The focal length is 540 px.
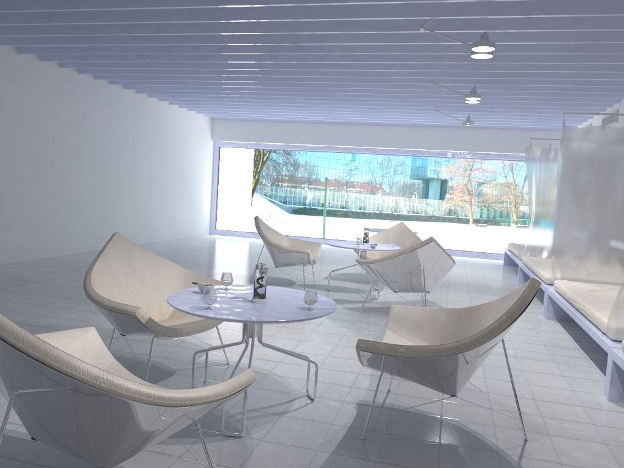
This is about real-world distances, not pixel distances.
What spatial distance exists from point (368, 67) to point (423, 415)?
427cm

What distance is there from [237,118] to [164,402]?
10.2 metres

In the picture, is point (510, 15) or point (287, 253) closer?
point (510, 15)

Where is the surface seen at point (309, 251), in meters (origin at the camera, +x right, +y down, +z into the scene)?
(-0.03, 0.18, 5.70)

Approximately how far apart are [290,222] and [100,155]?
5.73 m

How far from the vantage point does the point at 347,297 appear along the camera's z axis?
18.5 ft

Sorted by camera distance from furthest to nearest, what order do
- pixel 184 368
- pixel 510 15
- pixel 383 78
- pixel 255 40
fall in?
pixel 383 78, pixel 255 40, pixel 510 15, pixel 184 368

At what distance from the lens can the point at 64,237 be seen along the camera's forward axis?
7318 mm

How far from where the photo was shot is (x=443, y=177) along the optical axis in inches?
472

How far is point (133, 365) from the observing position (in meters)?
3.16

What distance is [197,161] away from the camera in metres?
10.9

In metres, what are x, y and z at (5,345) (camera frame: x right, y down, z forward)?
(-0.79, 0.29, 1.39)

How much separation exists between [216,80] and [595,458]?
6.21 metres

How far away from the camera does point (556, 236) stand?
17.1 feet

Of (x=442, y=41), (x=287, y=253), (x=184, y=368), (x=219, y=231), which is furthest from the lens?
(x=219, y=231)

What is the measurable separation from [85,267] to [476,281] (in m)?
5.05

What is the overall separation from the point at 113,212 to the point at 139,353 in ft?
17.8

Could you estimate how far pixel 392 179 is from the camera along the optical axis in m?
12.3

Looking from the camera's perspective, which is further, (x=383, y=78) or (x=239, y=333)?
(x=383, y=78)

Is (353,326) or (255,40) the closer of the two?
(353,326)

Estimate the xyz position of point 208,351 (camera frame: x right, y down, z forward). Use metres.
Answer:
(-0.56, 0.63, 2.91)

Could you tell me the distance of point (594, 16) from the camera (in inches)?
163

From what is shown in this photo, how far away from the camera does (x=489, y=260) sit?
1008cm
